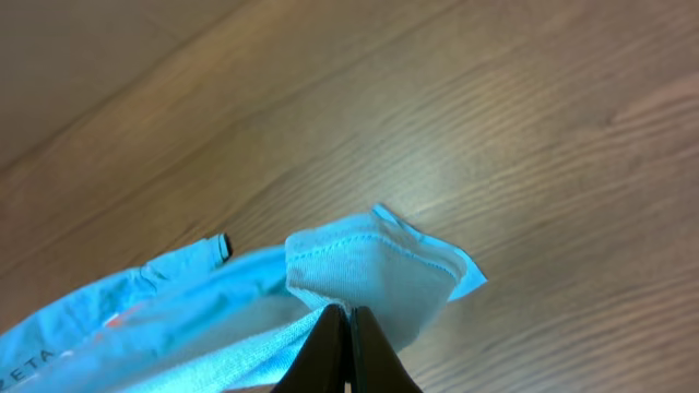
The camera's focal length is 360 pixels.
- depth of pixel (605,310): 35.5 cm
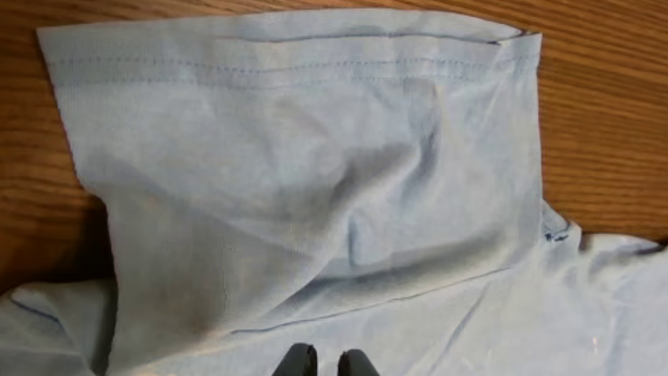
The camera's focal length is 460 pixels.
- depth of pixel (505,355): 23.9 cm
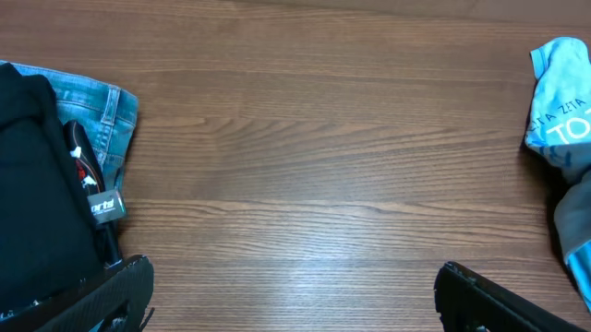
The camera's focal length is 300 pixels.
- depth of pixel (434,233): 37.8 cm
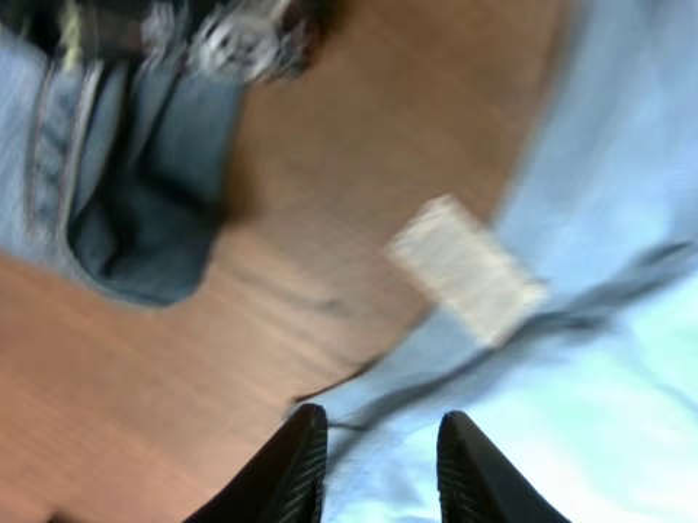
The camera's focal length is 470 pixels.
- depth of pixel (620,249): 14.0 cm
